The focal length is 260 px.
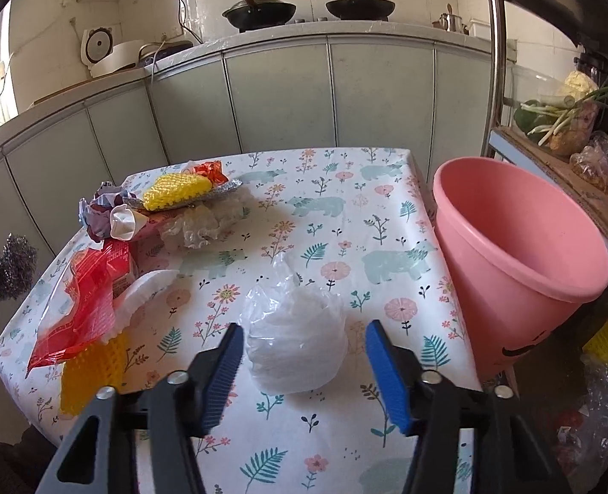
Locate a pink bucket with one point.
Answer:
(512, 250)

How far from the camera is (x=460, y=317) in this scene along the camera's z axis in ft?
0.489

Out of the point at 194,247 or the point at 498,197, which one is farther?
the point at 498,197

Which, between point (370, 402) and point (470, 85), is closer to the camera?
point (370, 402)

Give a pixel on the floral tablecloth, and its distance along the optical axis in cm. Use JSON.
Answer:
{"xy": [346, 216], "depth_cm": 26.3}

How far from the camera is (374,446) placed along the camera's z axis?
10.2 cm

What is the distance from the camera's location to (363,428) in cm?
11.1

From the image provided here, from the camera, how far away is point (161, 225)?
0.223m

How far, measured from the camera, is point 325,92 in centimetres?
85.6

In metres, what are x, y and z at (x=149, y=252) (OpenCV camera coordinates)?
(-0.169, 0.005, 0.254)

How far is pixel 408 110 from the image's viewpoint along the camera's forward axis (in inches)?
33.63

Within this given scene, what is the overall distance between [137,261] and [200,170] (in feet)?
0.467

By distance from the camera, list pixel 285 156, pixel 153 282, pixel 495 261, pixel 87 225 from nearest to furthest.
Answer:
pixel 495 261 → pixel 153 282 → pixel 87 225 → pixel 285 156

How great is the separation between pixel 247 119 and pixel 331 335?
1.026 m

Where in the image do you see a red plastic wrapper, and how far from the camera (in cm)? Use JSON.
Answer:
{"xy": [86, 301], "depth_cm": 16.6}

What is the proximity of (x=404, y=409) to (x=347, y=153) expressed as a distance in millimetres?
354

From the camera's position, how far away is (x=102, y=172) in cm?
69.1

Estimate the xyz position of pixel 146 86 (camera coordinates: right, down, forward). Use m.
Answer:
(-0.681, -0.706, 0.829)

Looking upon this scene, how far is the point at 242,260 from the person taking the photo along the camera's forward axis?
0.750ft

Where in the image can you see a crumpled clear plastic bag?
[297, 340]

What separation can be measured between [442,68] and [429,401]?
1.082 m
